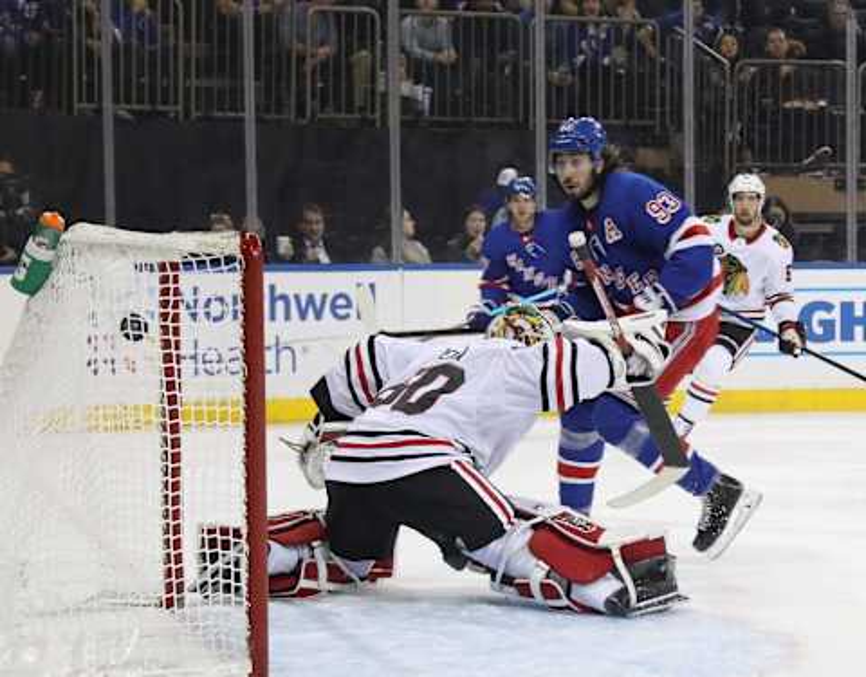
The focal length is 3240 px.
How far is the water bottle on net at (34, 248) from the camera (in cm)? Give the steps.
Opposite edges: (58, 212), (23, 294)
Physical size ≈ 14.9 cm
Apparent size = √((58 − 23)² + (294 − 212)²) = 89 px
Depth = focal length × physical size / apparent size = 3240 × 14.9 / 89 = 542.4 cm
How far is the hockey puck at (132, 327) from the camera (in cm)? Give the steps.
Opposite edges: (133, 312), (133, 342)
Physical size ≈ 5.5 cm
Apparent size = 342 − 312 = 30 px
Depth = focal length × physical size / apparent size = 3240 × 5.5 / 30 = 594.0 cm
